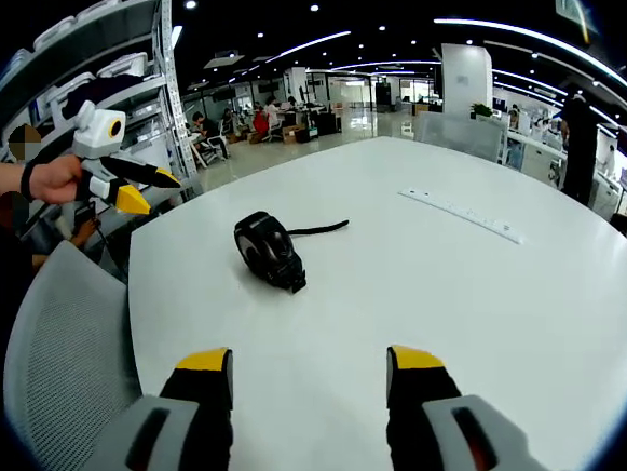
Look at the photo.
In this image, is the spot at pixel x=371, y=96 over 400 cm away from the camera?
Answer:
yes
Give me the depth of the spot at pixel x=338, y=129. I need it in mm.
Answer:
4818 mm
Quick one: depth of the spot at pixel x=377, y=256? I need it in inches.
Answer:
12.7 in
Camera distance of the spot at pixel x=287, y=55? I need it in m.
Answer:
4.693 m
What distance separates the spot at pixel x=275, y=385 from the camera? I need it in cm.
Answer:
18.2 cm
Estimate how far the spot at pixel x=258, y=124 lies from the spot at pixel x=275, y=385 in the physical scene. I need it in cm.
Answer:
535.4 cm
